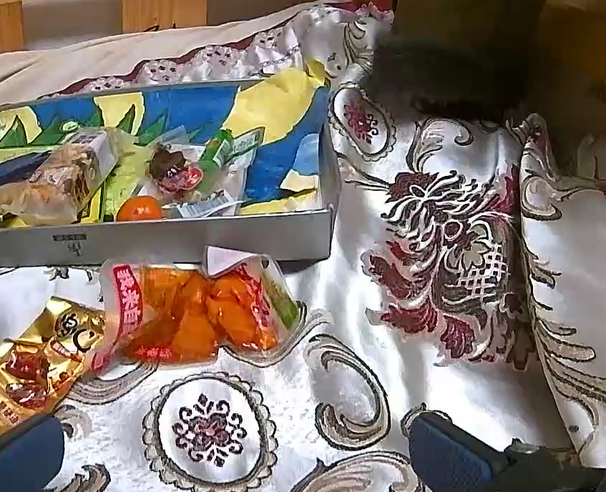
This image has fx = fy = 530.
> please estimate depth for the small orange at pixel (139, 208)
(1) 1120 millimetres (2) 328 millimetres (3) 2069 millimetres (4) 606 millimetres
(2)
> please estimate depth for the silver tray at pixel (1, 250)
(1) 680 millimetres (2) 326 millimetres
(2)
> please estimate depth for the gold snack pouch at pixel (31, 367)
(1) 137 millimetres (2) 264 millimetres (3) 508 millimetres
(2)
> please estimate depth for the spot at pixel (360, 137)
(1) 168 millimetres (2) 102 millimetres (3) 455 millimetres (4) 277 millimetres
(3)
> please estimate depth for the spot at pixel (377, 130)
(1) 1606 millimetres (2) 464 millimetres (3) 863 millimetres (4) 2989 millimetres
(2)
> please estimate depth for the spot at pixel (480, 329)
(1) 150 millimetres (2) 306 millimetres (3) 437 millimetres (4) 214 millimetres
(2)
